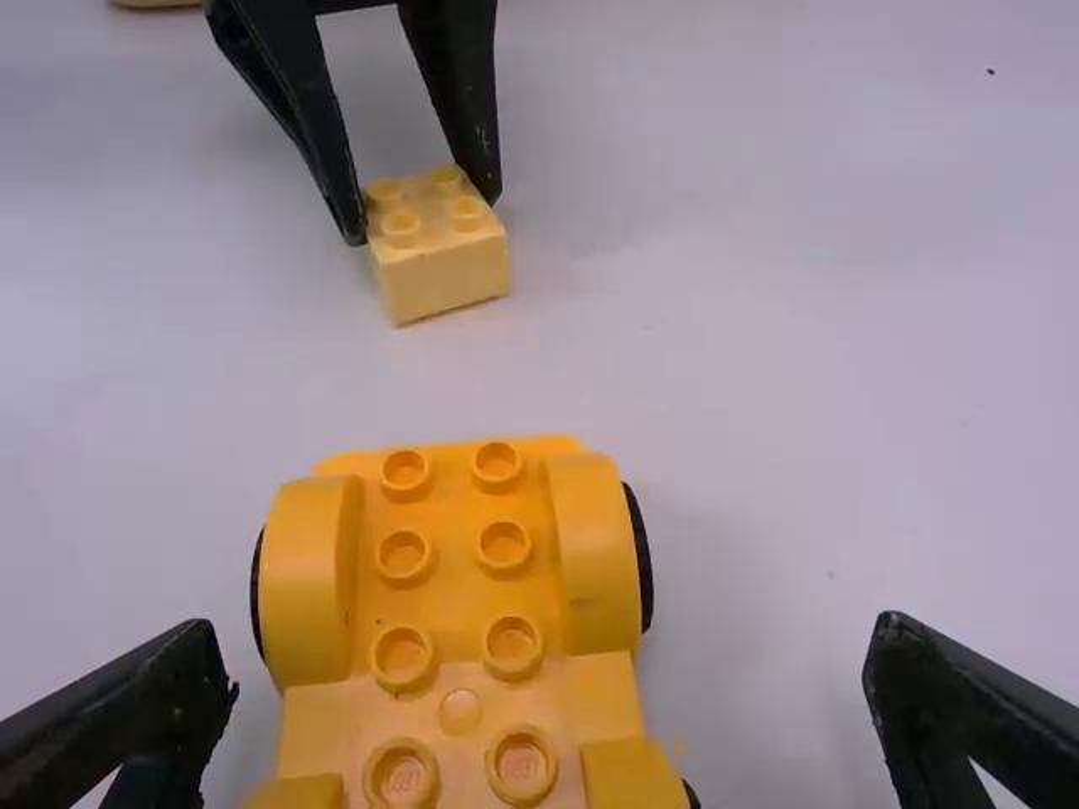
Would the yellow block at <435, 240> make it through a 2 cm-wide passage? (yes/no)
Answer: No.
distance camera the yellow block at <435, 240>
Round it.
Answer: 16 cm.
